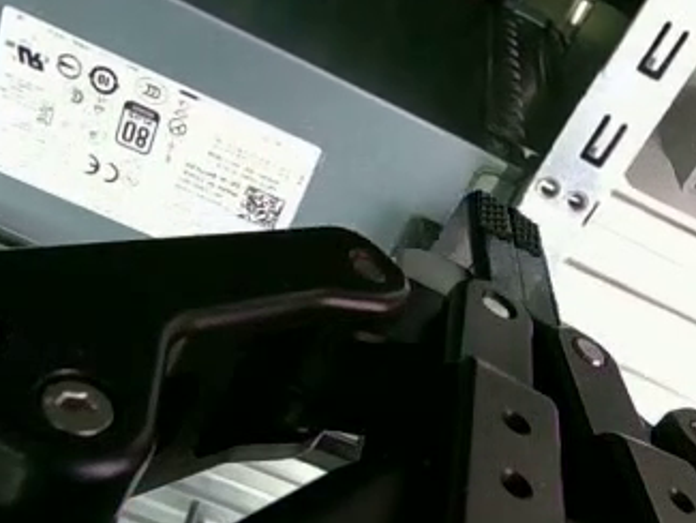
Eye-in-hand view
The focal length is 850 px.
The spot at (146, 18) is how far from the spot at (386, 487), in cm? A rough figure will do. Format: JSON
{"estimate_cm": 14}

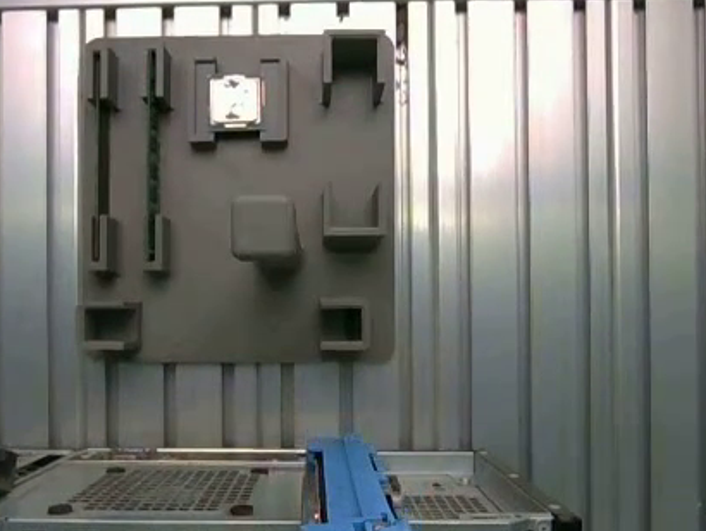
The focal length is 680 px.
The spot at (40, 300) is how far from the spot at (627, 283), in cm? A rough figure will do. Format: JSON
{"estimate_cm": 40}

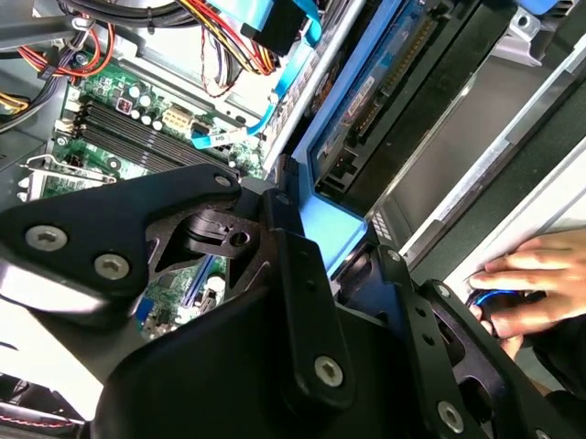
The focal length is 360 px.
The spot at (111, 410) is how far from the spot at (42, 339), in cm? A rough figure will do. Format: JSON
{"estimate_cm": 2}

